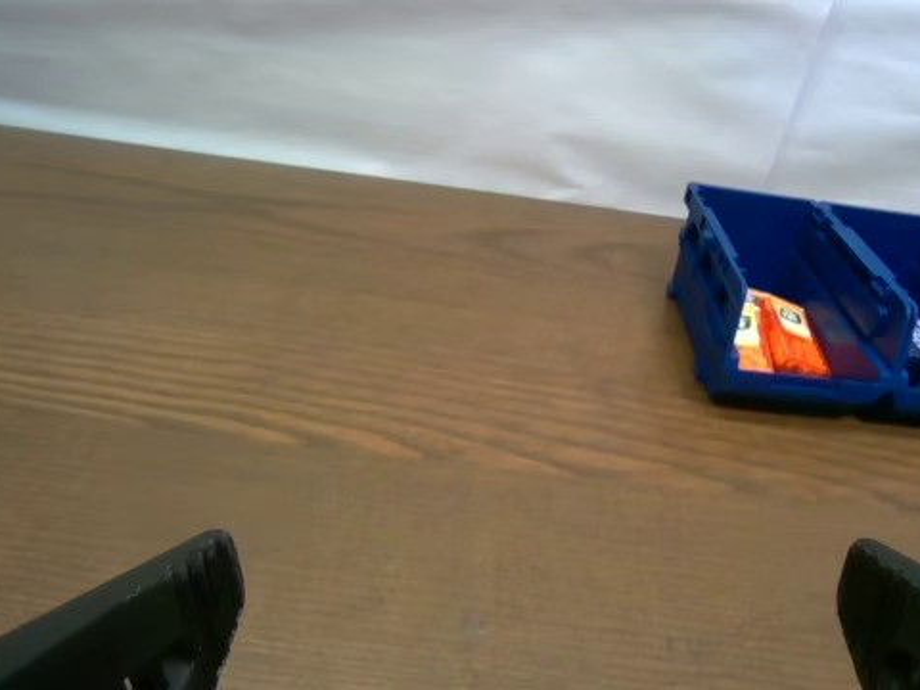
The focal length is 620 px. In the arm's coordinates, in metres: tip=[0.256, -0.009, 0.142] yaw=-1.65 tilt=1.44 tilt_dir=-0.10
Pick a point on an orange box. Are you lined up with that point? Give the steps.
Orange box: pixel (798, 357)
Going straight down, the gripper lands: below the picture
Offset right in the picture ≈ 0.172 m
Offset up in the picture ≈ 0.266 m
Picture right, in the arm's axes = (cos(yaw), sin(yaw)) = (cos(-1.65), sin(-1.65)) = (-0.079, -0.997)
Picture up, in the arm's axes = (-sin(yaw), cos(yaw)) = (0.997, -0.079)
Move = offset right × picture right + offset up × picture up = 0.172 × (-0.079, -0.997) + 0.266 × (0.997, -0.079) = (0.252, -0.192) m
Goal = tip + move = (0.256, -0.009) + (0.252, -0.192) = (0.508, -0.201) m
Distance to move = √(0.252² + (-0.192)²) = 0.317 m
Lined up (within 0.02 m)? 0.317 ≥ 0.02, so no
